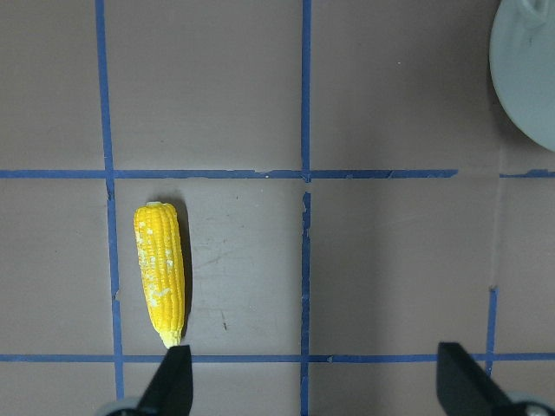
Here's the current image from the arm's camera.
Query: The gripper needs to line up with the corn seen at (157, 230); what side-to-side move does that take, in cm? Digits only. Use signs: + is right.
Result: -15.3
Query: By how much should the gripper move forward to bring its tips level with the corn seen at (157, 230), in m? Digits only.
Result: 0.295
